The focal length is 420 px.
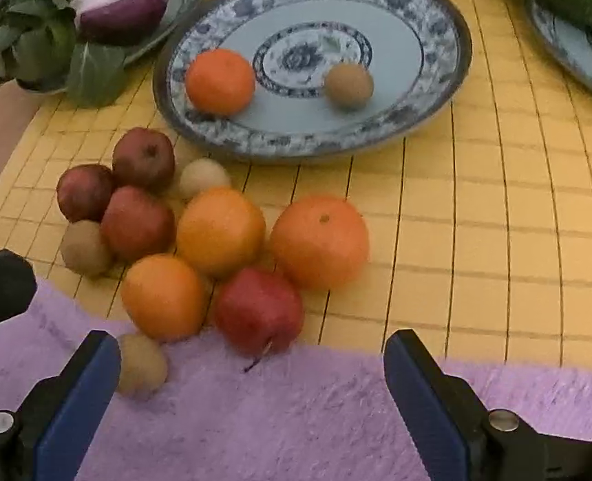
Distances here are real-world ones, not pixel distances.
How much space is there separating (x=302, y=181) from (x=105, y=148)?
124mm

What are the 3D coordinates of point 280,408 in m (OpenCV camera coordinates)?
(-0.005, 0.058, 0.139)

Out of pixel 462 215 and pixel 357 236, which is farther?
pixel 462 215

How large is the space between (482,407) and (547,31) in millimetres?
229

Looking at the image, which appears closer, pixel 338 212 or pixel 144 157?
pixel 338 212

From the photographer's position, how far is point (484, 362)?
0.458 ft

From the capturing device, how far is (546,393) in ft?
0.41

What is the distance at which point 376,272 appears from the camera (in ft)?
0.54

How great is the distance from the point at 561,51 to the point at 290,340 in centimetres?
21.4

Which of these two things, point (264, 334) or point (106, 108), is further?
point (106, 108)

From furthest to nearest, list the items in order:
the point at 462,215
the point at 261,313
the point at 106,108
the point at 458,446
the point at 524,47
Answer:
the point at 106,108 → the point at 524,47 → the point at 462,215 → the point at 261,313 → the point at 458,446

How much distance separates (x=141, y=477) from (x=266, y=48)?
0.760 feet

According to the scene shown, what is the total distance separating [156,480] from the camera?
13.1cm

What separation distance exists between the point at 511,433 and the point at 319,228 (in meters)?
0.09

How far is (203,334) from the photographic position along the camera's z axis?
156mm

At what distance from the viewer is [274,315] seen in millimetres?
137

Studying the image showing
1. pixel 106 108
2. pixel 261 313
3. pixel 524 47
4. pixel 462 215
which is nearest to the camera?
pixel 261 313

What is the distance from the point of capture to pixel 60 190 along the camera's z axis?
180 mm

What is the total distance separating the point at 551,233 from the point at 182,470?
6.81 inches

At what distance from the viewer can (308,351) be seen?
0.15 meters

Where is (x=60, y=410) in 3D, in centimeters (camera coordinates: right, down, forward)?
(-4.7, 3.6, 7.2)

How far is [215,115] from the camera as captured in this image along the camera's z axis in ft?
0.69

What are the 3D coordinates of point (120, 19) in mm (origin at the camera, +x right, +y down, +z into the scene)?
(-108, -139, 223)
